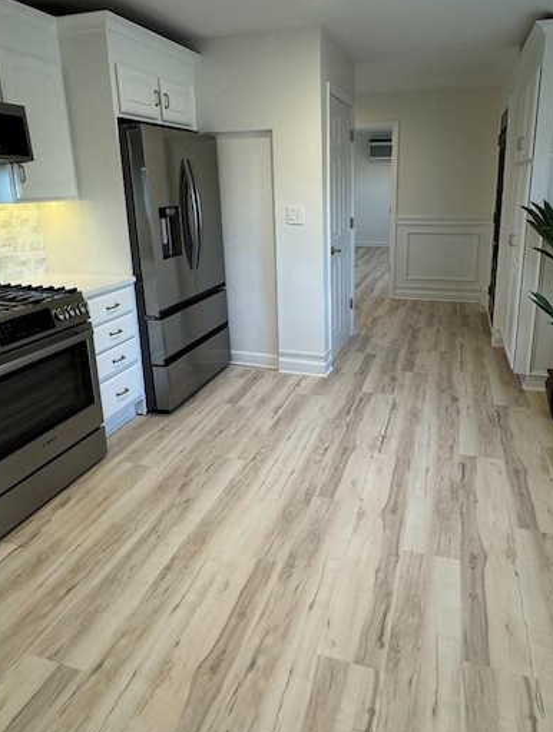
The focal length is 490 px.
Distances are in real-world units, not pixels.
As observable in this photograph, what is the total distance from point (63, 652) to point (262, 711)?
27.9 inches

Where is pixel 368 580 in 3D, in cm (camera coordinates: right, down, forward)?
(37, 81, 201)

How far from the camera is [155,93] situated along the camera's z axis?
2990 mm

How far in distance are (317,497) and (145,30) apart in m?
2.83

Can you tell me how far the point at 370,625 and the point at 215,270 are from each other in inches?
103

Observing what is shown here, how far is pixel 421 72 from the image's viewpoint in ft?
14.5

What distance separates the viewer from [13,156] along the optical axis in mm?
2377

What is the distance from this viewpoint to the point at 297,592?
1.98m

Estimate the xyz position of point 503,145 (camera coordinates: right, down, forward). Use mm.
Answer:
(2208, -2150, 4376)

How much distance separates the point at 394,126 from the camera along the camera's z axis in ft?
18.3

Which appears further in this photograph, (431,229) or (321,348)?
(431,229)

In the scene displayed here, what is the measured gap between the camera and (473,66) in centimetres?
419

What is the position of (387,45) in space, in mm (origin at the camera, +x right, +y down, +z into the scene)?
(867, -2508, 3469)

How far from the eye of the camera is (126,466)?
2831 millimetres

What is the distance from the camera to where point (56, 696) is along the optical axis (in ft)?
5.54

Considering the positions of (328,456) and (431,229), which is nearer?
(328,456)

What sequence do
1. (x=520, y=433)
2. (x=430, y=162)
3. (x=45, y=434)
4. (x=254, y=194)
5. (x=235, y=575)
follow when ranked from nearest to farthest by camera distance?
(x=235, y=575)
(x=45, y=434)
(x=520, y=433)
(x=254, y=194)
(x=430, y=162)

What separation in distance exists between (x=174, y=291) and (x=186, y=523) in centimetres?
149

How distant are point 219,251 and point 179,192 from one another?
693mm

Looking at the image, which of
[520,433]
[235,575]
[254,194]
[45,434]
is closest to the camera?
[235,575]

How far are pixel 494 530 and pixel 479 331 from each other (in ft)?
10.1

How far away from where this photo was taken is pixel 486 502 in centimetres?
238
